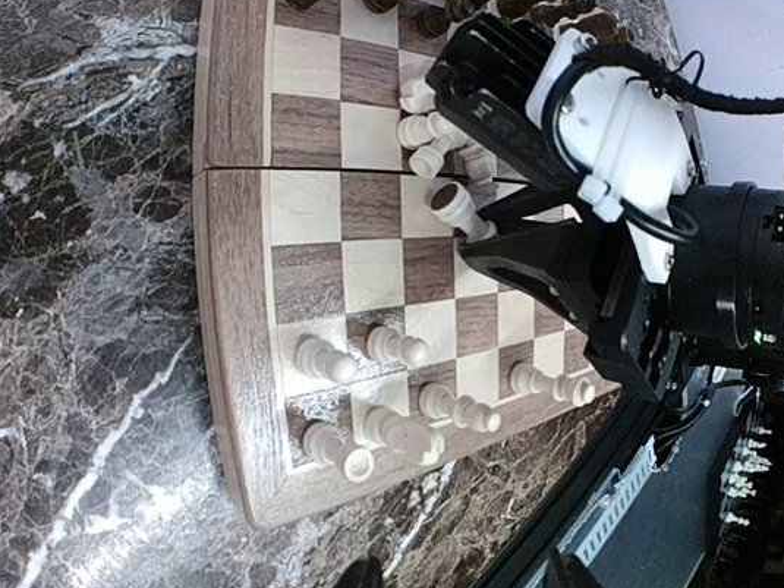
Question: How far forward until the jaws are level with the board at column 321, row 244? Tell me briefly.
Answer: 0.124 m from the fingertips.

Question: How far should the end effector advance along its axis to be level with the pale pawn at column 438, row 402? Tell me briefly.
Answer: 0.130 m forward.

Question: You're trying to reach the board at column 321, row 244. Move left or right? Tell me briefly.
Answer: Left, I think.

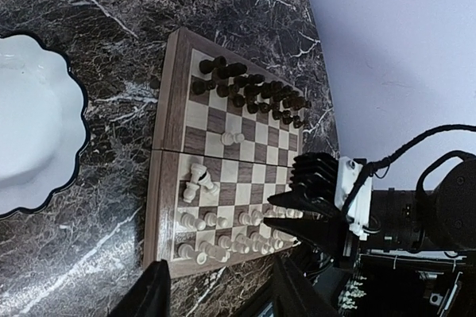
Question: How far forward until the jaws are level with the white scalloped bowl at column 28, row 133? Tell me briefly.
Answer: 0.112 m from the fingertips.

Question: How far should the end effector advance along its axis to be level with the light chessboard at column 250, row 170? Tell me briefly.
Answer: 0.252 m forward.

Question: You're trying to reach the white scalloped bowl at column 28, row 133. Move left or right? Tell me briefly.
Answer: Left, I think.

